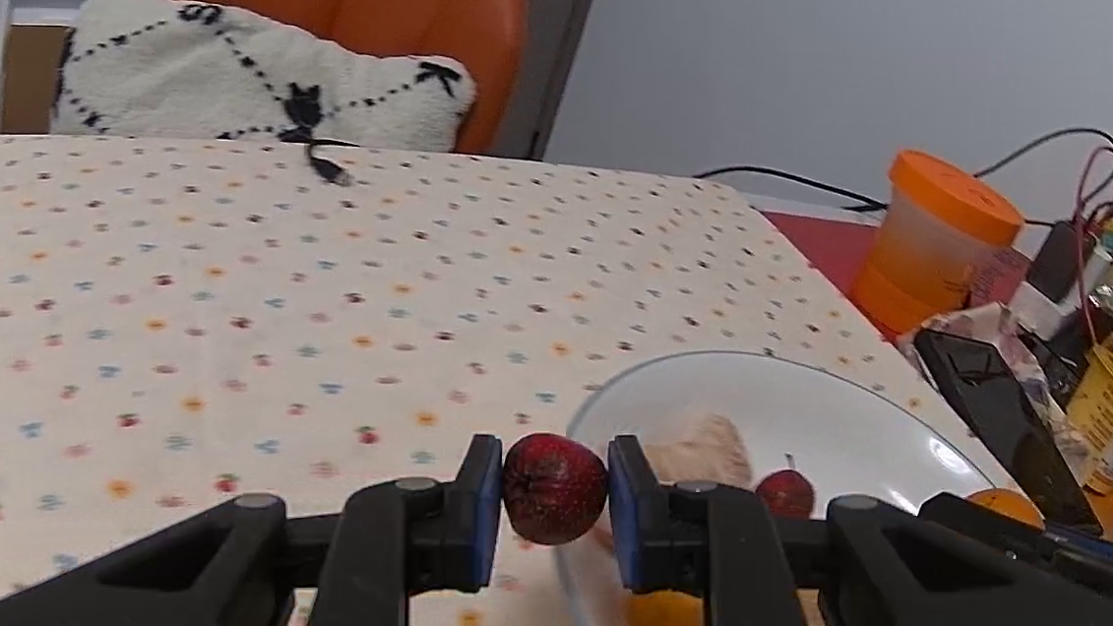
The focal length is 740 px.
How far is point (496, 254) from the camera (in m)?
0.396
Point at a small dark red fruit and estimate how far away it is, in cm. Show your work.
Pixel: (554, 489)
Opposite edges: (555, 434), (555, 545)
Apparent size = 545 - 434 = 111 px
Actual size ≈ 2.3 cm
Depth = focal length · actual size / apparent size = 740 · 2.3 / 111 = 15.3 cm
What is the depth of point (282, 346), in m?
0.284
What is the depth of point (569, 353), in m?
0.336
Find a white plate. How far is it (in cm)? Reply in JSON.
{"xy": [862, 410], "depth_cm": 30.1}
